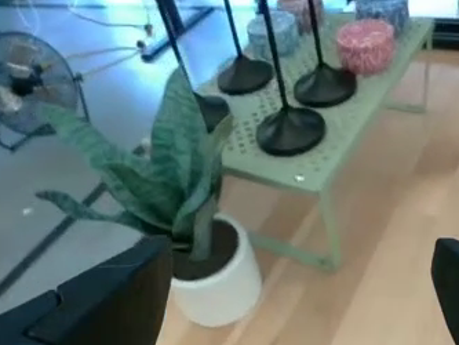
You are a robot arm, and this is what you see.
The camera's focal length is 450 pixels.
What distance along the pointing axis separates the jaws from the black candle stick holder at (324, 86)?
375 mm
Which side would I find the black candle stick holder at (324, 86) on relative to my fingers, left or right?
right
